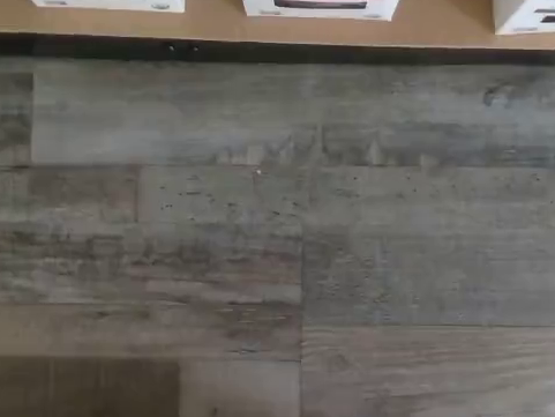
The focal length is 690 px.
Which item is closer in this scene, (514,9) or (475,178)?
(514,9)

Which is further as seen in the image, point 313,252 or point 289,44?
point 313,252

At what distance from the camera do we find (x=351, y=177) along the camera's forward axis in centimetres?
63.2

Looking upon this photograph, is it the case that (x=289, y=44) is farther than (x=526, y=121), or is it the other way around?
(x=526, y=121)

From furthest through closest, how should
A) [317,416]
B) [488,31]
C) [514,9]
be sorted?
[317,416] > [488,31] > [514,9]

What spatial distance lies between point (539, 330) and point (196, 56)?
39.6cm

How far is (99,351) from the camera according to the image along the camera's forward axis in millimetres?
630

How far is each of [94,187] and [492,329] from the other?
0.38 metres

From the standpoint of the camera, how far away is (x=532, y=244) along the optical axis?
2.038 feet

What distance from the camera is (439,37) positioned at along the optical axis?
22.33 inches

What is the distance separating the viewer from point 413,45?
1.870 ft

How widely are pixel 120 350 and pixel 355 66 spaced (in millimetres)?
334

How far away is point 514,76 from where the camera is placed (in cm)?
63.4

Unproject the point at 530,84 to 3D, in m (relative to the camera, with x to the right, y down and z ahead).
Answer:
(0.232, -0.113, 0.633)

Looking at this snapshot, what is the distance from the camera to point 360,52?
60.1cm

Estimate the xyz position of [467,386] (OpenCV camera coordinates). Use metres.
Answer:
(0.169, 0.157, 0.614)

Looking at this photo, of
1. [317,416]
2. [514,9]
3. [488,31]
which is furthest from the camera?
[317,416]

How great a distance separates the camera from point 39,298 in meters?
0.64

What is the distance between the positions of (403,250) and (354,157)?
95 mm

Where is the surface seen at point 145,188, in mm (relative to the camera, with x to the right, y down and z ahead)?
(-120, -18, 638)

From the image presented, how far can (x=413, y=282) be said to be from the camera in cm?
62.2

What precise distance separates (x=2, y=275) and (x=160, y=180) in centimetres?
16.3

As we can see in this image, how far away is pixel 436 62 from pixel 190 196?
0.844ft
